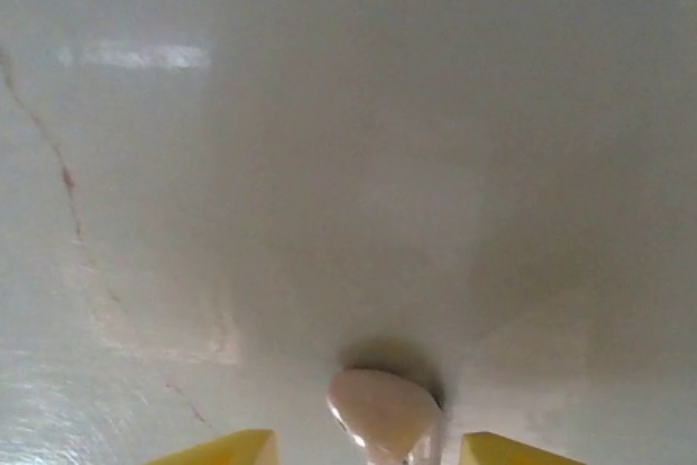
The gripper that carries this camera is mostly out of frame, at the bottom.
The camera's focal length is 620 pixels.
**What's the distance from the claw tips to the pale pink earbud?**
Roughly 0.3 in.

